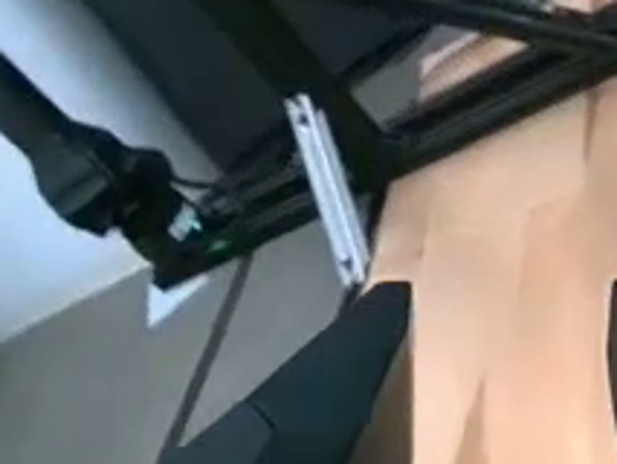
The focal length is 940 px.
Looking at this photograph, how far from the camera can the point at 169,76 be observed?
3.257 metres

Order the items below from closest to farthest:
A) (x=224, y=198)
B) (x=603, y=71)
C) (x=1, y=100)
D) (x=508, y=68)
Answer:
(x=603, y=71) < (x=508, y=68) < (x=1, y=100) < (x=224, y=198)

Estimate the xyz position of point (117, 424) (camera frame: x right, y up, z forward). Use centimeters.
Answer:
(-54.8, -56.0, 292.7)

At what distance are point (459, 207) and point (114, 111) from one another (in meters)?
2.788

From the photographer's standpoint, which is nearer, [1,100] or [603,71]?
[603,71]

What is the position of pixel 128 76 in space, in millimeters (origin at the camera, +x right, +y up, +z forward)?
(-610, 545, 3343)

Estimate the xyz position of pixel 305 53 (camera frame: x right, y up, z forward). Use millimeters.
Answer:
(0, 137, 721)

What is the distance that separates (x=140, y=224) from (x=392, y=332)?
83.7cm

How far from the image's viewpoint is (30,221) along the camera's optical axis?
349.7cm

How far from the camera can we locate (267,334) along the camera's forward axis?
267.8cm

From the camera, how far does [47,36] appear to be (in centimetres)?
322.5

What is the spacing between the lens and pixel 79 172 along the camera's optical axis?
86.5cm

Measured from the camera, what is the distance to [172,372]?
2.923 meters

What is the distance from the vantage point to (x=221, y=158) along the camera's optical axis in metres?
3.411

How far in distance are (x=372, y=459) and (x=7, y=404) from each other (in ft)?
12.397

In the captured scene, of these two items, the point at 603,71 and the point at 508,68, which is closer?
the point at 603,71

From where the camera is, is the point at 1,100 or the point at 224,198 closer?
the point at 1,100

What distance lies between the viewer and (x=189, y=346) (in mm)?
2974

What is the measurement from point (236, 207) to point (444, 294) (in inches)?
13.24

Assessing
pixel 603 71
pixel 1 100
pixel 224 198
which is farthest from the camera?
pixel 224 198

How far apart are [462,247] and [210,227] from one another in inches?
13.15

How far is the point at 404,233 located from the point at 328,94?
0.124 metres

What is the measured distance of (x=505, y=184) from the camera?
0.670 metres
